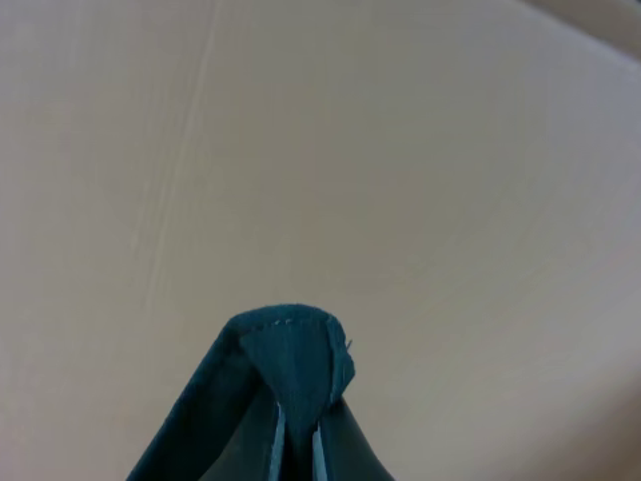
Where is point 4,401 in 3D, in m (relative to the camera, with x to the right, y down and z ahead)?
(-0.266, 0.136, 0.351)

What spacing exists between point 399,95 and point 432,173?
7.1 centimetres

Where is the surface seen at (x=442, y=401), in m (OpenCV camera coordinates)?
(0.139, 0.183, 0.497)

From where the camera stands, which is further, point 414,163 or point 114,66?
point 414,163

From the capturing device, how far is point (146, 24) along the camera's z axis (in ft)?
0.86

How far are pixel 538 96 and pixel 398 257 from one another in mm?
172

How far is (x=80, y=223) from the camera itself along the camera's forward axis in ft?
1.00

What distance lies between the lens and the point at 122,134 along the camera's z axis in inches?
11.24

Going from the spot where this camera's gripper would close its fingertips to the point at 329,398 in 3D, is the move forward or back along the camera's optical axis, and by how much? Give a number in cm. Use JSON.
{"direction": "back", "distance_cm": 1.8}

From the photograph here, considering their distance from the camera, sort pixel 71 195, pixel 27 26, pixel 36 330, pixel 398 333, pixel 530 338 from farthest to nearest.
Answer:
1. pixel 530 338
2. pixel 398 333
3. pixel 36 330
4. pixel 71 195
5. pixel 27 26

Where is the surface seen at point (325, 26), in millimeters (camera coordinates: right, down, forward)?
(3, -143, 289)

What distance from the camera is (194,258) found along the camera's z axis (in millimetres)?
339

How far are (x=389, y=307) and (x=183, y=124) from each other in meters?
0.24

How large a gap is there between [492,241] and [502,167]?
0.232ft

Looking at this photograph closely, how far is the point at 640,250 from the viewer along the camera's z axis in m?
0.46

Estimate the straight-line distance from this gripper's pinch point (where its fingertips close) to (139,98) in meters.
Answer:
0.25

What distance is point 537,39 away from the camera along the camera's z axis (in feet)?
1.08

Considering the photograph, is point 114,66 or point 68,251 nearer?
point 114,66

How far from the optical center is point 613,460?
664 millimetres

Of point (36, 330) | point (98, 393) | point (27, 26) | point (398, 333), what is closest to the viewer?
point (27, 26)

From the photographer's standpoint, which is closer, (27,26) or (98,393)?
(27,26)

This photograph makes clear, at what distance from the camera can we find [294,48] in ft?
0.95

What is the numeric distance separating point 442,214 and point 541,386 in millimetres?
298

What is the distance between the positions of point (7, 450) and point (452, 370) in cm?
43.9

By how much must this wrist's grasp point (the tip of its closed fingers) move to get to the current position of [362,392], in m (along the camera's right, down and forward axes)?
(0.048, 0.125, 0.361)

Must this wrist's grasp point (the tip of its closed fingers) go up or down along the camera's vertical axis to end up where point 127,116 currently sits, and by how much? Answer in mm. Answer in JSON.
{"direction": "up", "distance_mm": 116}

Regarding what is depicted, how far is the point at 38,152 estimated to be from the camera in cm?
27.7
